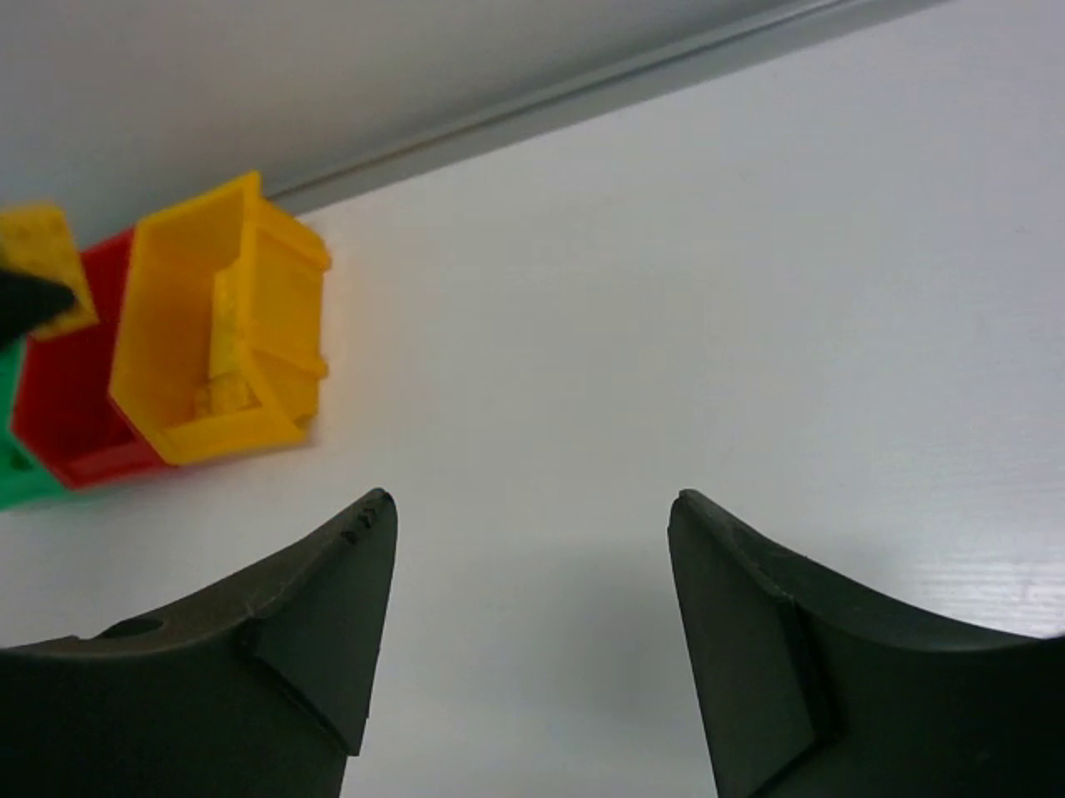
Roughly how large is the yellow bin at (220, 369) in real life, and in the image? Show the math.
Physical size ≈ 18.5 cm
Edge pixels: (217, 457), (221, 187)
Apparent size = √((221 - 217)² + (457 - 187)²) = 270 px
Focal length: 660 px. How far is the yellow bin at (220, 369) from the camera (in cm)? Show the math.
Distance = focal length · physical size / apparent size = 660 · 18.5 / 270 = 45.2 cm
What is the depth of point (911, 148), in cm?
33.1
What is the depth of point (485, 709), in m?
0.350
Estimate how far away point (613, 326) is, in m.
0.378
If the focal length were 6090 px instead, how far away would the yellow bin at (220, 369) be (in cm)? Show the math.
Distance = focal length · physical size / apparent size = 6090 · 18.5 / 270 = 417.3 cm
